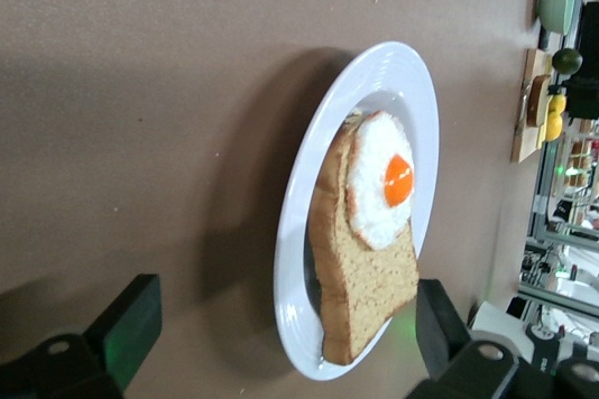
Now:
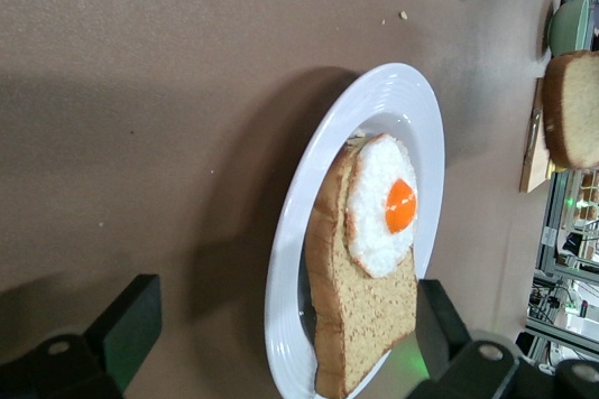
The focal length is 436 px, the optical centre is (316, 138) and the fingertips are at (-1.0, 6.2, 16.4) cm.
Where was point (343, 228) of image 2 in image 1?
[344, 203]
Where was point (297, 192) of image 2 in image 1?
[300, 172]
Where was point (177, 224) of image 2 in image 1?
[186, 207]
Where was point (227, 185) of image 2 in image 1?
[231, 167]
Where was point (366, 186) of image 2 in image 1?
[365, 163]
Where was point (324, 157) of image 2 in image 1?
[324, 137]
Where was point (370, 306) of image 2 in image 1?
[372, 277]
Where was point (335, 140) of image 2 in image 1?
[334, 120]
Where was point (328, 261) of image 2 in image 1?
[330, 236]
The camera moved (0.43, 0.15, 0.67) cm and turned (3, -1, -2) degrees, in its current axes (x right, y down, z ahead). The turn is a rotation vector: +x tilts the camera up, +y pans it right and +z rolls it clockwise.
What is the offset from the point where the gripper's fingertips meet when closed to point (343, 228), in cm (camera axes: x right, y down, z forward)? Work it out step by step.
Match in image 1: (344, 203)
Lens distortion: small
Without the rotation = (344, 203) rotated by (-3, 1, 2) degrees = (349, 228)
Shift in x = 349 - 343 = 6 px, too small to triangulate
Depth ≈ 24.9 cm
Right of the camera = (x - centre x) · depth / focal length = (343 - 316) · 24.9 / 436 = 1.5 cm
Down from the camera = (y - centre y) · depth / focal length = (228 - 138) · 24.9 / 436 = 5.1 cm
From the fingertips = (right, down, depth) - fingertips = (1.5, 5.1, 24.9) - (-1.0, 6.2, 16.4) = (2.5, -1.1, 8.5) cm
Between the fingers? no
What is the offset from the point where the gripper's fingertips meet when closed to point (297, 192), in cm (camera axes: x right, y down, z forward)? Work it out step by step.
Match in image 1: (300, 172)
Lens distortion: small
Without the rotation = (300, 172) rotated by (-3, 1, 2) degrees = (306, 195)
Shift in x = 306 - 297 = 9 px, too small to triangulate
Depth ≈ 20.2 cm
Right of the camera = (x - centre x) · depth / focal length = (297 - 316) · 20.2 / 436 = -0.9 cm
Down from the camera = (y - centre y) · depth / focal length = (192 - 138) · 20.2 / 436 = 2.5 cm
From the fingertips = (right, down, depth) - fingertips = (-0.9, 2.5, 20.2) - (-1.0, 6.2, 16.4) = (0.1, -3.7, 3.8) cm
Between the fingers? no
